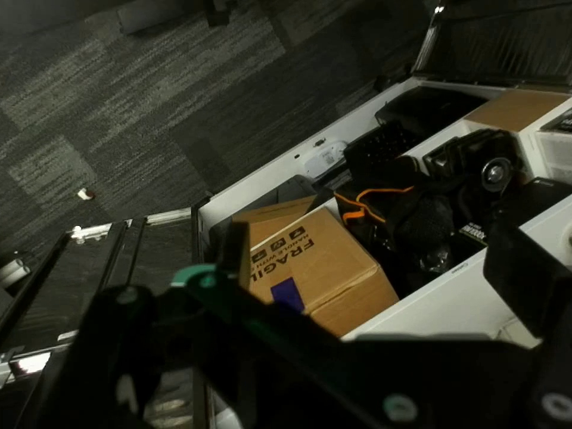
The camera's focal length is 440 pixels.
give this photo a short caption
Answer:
open white drawer of packages and gear
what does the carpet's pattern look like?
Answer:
it's a patchwork of dark and lighter grey blocks with a streaky texture.
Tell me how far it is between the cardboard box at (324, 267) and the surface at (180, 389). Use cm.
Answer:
31.4 cm.
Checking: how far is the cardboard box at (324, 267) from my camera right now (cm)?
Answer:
79.4 cm.
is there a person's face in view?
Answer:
no, there isn't one
